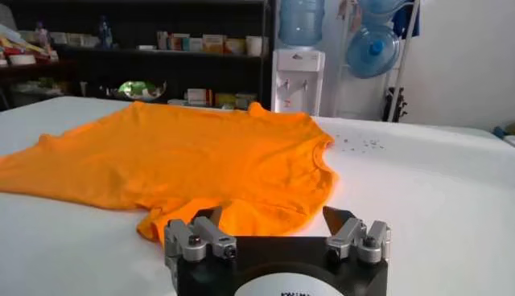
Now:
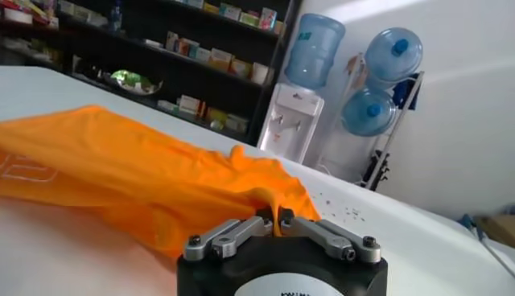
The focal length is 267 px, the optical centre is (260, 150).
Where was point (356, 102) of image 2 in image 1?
[356, 45]
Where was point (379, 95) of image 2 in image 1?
[378, 31]
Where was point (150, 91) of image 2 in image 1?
[158, 94]
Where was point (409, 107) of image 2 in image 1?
[413, 34]
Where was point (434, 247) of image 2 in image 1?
[454, 154]
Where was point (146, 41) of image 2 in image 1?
[139, 47]
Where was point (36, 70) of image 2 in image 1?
[59, 100]
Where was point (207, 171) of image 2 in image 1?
[231, 142]
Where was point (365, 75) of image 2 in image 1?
[360, 14]
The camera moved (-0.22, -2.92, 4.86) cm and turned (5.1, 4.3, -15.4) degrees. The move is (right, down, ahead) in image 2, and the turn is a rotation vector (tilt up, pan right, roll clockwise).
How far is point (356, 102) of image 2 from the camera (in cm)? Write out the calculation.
In image 1: (356, 45)
Lens distortion: small
Without the rotation = (356, 45) rotated by (-5.1, -4.3, 15.4) degrees = (352, 98)
Shift in x = 352 - 356 = -4 px, too small to triangulate
Estimated depth ≈ 149.5 cm
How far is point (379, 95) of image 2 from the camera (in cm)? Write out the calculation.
In image 1: (378, 31)
Lens distortion: small
Without the rotation = (378, 31) rotated by (-5.1, -4.3, 15.4) degrees = (374, 92)
Shift in x = 374 - 379 = -5 px, too small to triangulate
Estimated depth ≈ 147.0 cm
